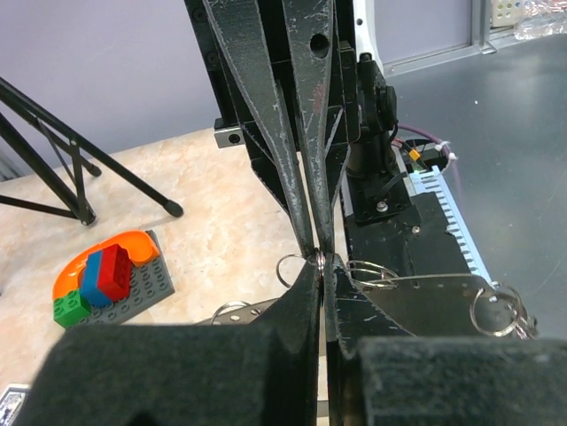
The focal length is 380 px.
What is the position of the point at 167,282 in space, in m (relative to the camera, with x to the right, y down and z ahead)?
(-0.137, 0.084, 0.476)

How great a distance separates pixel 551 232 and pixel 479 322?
129mm

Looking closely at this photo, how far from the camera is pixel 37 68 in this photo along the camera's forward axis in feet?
2.438

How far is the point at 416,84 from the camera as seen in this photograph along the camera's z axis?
638mm

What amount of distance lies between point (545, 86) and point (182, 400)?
2.181 ft

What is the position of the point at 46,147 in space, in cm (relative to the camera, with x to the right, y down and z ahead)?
(-49.5, -13.7, 85.7)

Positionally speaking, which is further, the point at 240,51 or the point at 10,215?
the point at 10,215

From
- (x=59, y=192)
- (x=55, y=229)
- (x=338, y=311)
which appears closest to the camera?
(x=338, y=311)

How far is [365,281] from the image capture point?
15.36 inches

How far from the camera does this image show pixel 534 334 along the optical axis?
0.296m

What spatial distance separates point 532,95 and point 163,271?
0.568 m

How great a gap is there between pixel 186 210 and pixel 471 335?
420 millimetres

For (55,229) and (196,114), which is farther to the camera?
(196,114)

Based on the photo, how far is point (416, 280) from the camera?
369mm

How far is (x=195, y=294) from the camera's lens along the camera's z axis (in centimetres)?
45.9

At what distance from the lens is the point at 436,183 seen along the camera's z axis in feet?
1.501

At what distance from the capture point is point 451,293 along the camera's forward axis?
1.136ft
